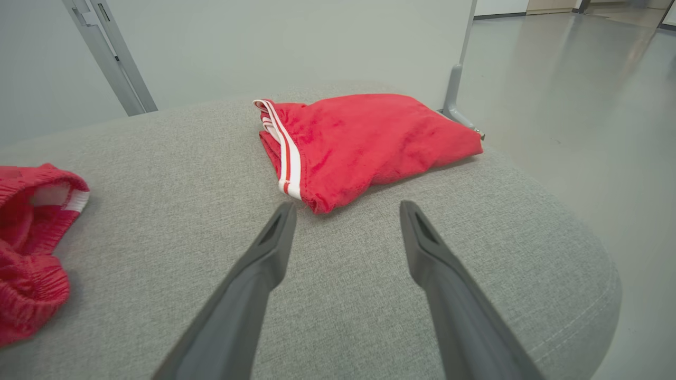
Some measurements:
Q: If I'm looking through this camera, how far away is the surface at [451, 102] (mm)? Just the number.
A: 1020
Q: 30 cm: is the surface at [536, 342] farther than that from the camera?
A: No.
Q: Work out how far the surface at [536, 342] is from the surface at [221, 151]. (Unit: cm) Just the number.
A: 31.2
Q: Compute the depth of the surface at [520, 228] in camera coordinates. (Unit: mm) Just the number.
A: 209
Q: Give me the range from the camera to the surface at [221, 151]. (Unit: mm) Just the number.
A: 286
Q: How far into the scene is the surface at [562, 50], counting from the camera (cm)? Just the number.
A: 233.4
